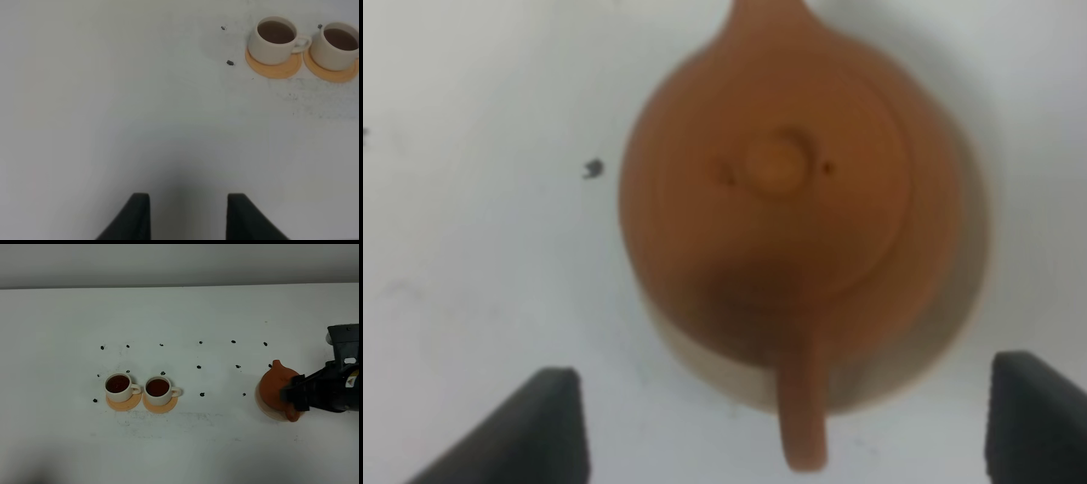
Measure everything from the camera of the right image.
**From the wrist camera, does the pale beige disc near <961, 315> show up left or right of the gripper?**
Right

**What translation, sideways and vertical only, points the jaws at the brown teapot near <782, 174>?**
Right 0.5 centimeters; up 1.8 centimeters

**Along the gripper's pointing direction, how far is the fingertip plane from the pale beige disc near <961, 315>?**
About 8.9 centimeters

**Range to the brown teapot near <782, 174>?**
About 16.2 centimeters

